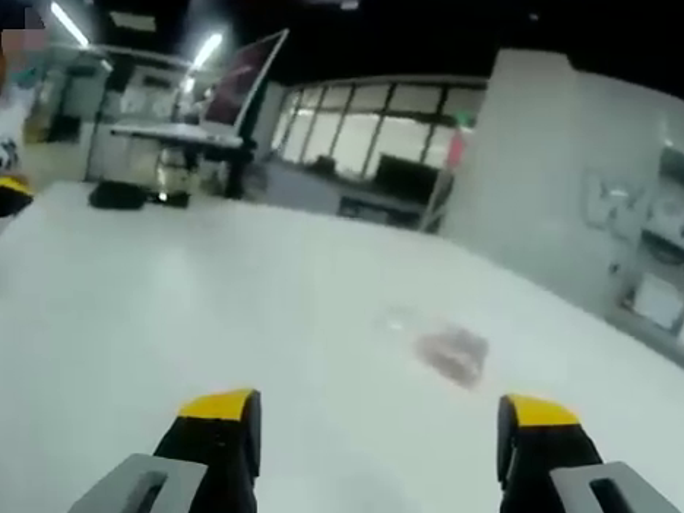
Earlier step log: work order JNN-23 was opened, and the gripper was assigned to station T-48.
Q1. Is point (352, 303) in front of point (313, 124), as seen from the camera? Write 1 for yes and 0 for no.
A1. 1

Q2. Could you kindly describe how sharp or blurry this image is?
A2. Quite blurry overall

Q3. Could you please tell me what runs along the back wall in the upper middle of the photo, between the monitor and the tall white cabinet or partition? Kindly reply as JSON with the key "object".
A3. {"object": "row of windows"}

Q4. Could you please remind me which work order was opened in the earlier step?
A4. Work order JNN-23

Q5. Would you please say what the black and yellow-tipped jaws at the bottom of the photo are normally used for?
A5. Gripping and holding objects

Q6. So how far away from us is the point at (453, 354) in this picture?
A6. Roughly 12.1 inches

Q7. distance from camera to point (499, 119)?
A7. Roughly 89.3 inches

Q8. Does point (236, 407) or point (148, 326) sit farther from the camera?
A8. Point (148, 326)

